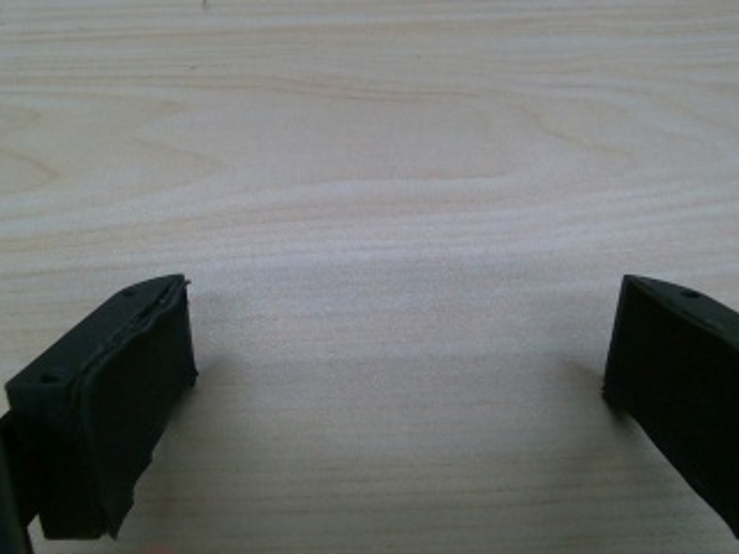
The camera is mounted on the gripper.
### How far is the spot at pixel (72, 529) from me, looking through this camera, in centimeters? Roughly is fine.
7 centimeters

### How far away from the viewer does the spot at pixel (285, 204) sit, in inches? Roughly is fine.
5 inches

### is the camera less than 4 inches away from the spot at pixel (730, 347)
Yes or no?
yes

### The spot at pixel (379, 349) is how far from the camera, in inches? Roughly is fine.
4 inches

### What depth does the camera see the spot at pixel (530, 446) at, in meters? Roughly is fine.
0.10 meters

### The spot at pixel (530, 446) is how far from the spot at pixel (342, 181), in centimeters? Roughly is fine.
7 centimeters

